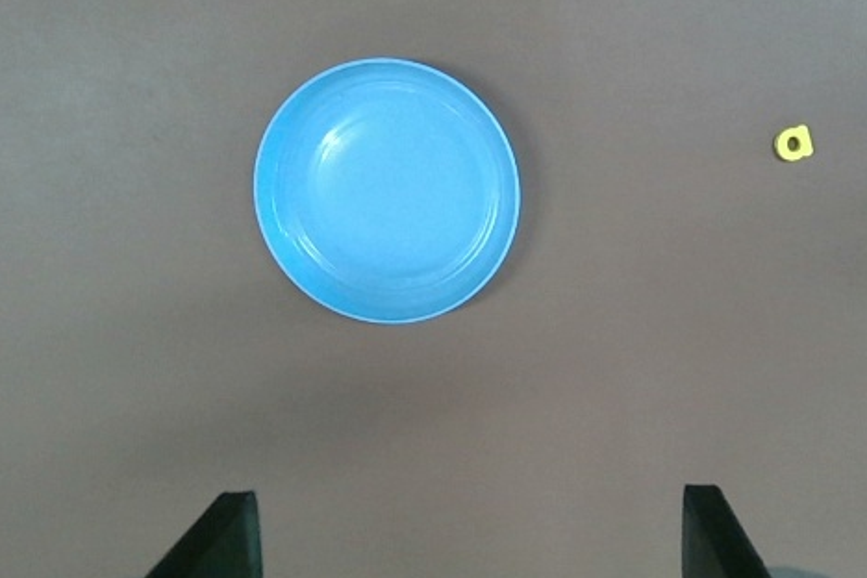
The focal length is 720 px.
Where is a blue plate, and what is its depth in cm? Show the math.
Position in the image: (388, 189)
Edge pixels: (291, 95), (483, 286)
Size in the image = √((483 − 291)² + (286 − 95)²) = 271 px
True size ≈ 19.8 cm
Distance = focal length × true size / size in the image = 720 × 19.8 / 271 = 52.6 cm
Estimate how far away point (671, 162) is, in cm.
54.6
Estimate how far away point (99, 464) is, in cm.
60.0
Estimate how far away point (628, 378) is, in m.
0.580
